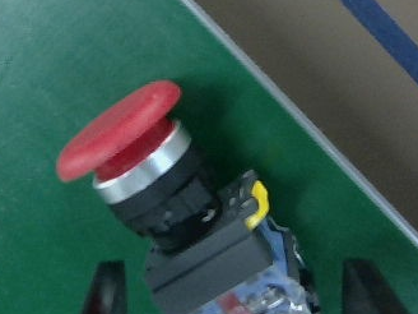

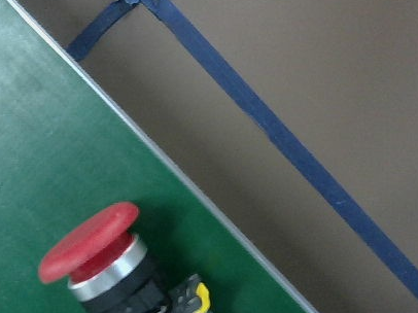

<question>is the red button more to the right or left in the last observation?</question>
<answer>Left</answer>
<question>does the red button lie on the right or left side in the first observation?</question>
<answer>Left</answer>
